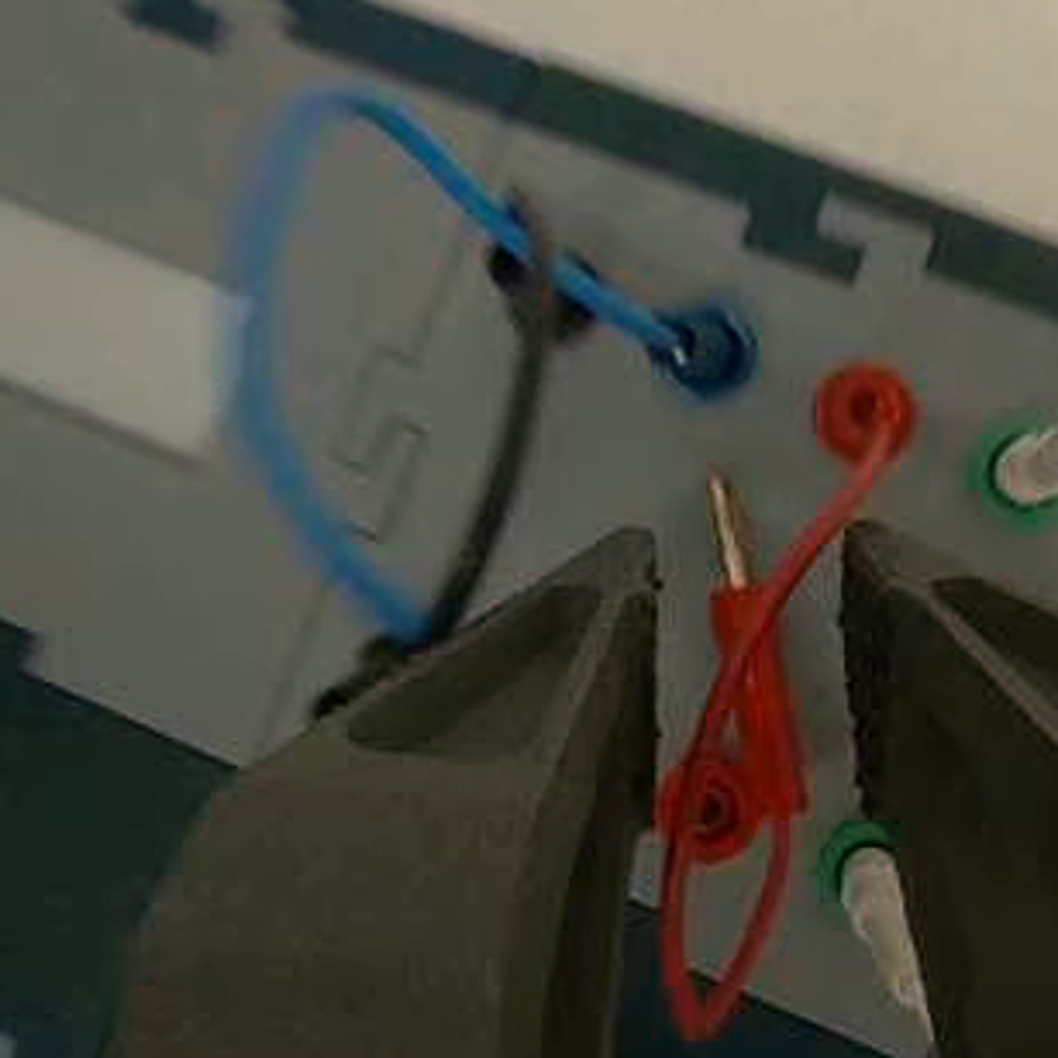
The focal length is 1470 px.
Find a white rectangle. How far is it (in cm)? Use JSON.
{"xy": [63, 315], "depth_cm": 21.5}
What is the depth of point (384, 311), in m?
0.209
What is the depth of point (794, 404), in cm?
20.1
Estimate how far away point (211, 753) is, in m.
0.206
